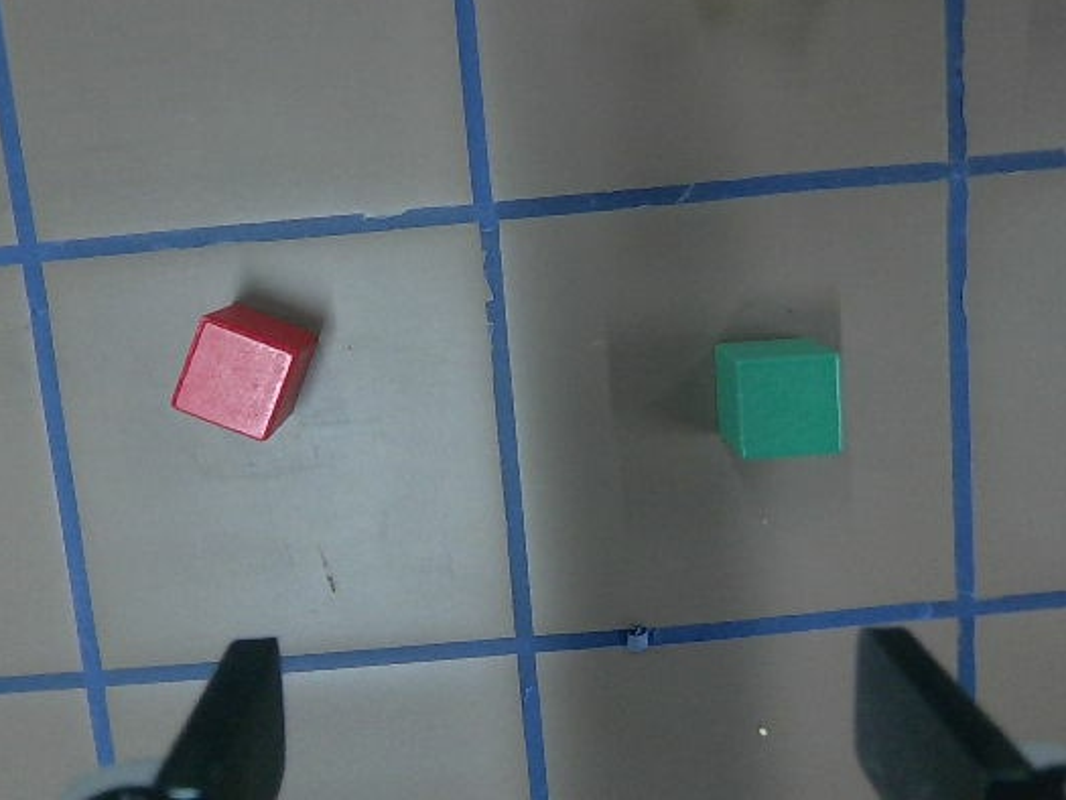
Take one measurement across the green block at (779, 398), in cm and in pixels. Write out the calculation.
Actual span ≈ 5.9 cm
Edge pixels: (717, 402), (839, 395)
Span in pixels = √((839 - 717)² + (402 - 395)²) = 122 px
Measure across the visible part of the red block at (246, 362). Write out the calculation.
Actual span ≈ 5.7 cm
Edge pixels: (223, 425), (265, 315)
Span in pixels = √((265 - 223)² + (425 - 315)²) = 118 px
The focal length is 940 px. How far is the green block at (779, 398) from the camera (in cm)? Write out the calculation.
Depth = focal length × actual span / span in pixels = 940 × 5.9 / 122 = 45.5 cm
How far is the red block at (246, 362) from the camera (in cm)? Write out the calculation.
Depth = focal length × actual span / span in pixels = 940 × 5.7 / 118 = 45.4 cm
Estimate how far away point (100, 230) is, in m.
0.477
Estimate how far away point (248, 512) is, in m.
0.500
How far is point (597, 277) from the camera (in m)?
0.478
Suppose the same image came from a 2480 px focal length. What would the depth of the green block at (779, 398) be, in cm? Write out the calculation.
Depth = focal length × actual span / span in pixels = 2480 × 5.9 / 122 = 119.9 cm
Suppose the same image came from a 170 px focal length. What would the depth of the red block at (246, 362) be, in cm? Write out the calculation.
Depth = focal length × actual span / span in pixels = 170 × 5.7 / 118 = 8.2 cm
